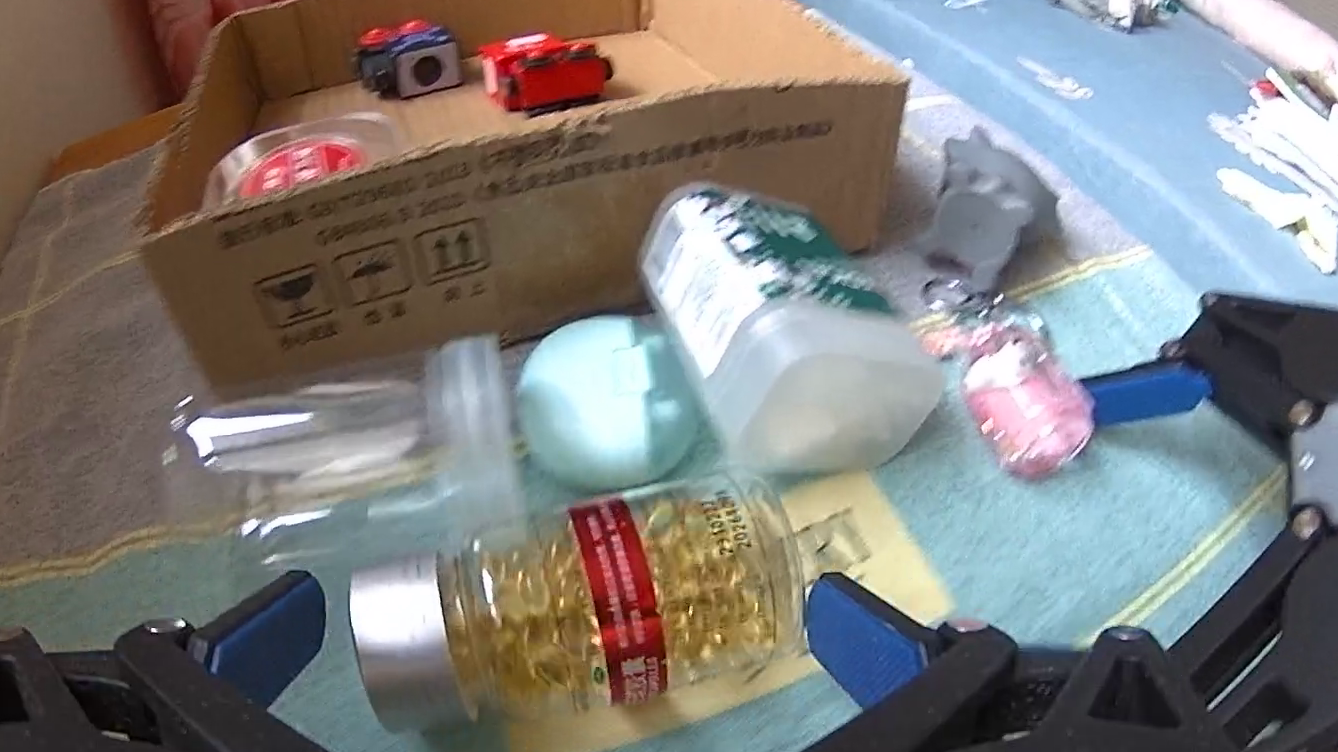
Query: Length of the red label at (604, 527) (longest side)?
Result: 0.044 m.
